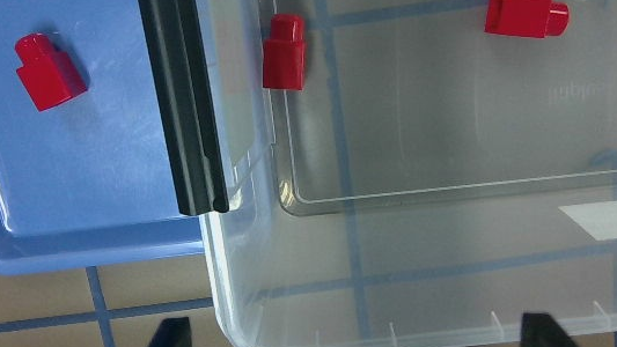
Report the depth value at the blue tray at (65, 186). Report lengths in centimetres. Answer in JSON. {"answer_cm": 46.4}
How far do I need to slide sideways to line up with the blue tray? Report lengths in centimetres. Answer in JSON. Use signs: + is right. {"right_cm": -22.7}
